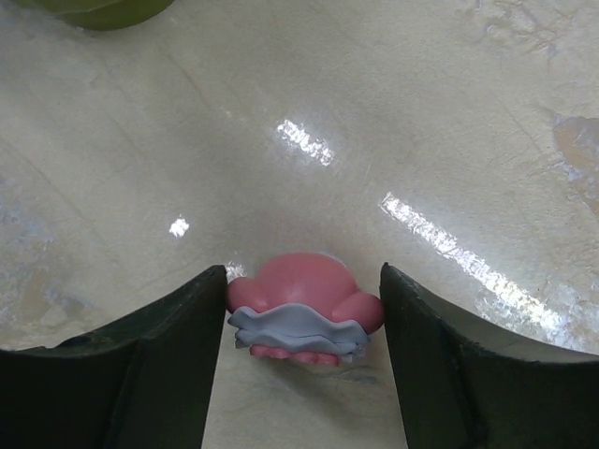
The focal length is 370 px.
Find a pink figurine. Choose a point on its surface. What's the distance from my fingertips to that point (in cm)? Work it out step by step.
Where the fingertips would meet: at (303, 274), depth ≈ 14.9 cm
Pink figurine: at (302, 311), depth ≈ 11.6 cm
Forward = object depth - fingertip depth = 11.6 - 14.9 = -3.3 cm
Right of the fingertips ≈ 0.0 cm
Down from the fingertips ≈ 0.7 cm
Total distance = √(forward² + right² + down²) = √((-3.3)² + 0.0² + 0.7²) = 3.4 cm
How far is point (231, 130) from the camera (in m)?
0.182
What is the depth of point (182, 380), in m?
0.095
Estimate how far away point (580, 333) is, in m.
0.160
